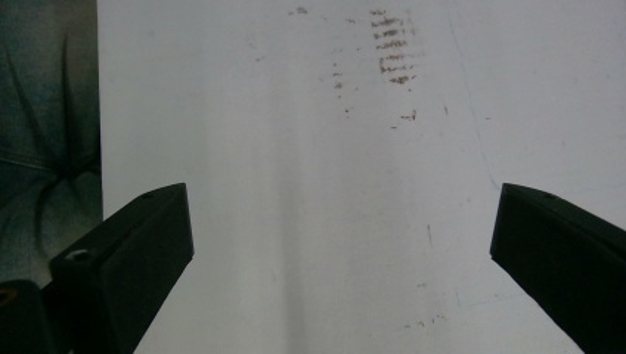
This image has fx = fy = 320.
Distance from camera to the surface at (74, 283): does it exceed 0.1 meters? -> No.
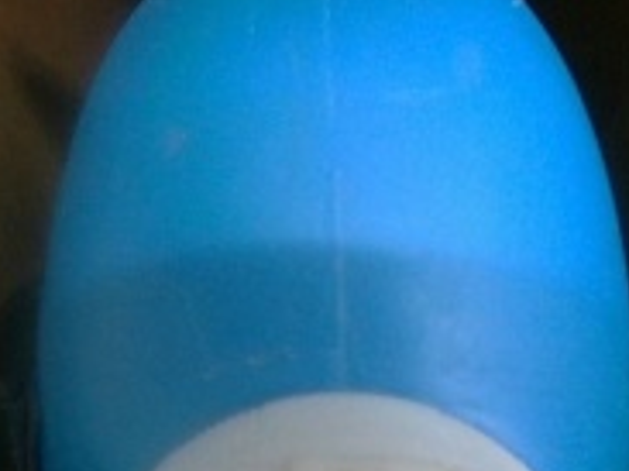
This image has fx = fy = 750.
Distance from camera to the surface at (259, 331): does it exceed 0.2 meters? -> No.
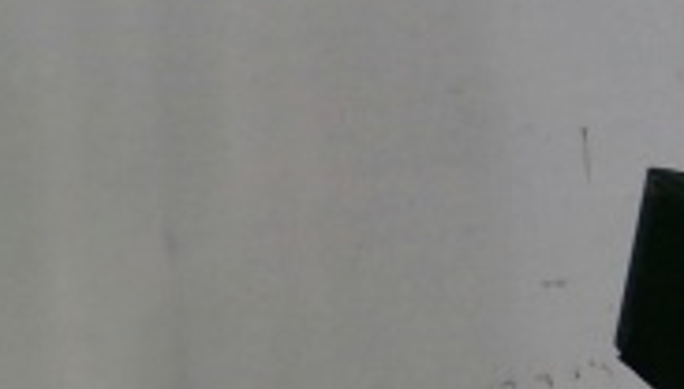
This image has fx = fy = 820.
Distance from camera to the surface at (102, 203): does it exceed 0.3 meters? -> No.
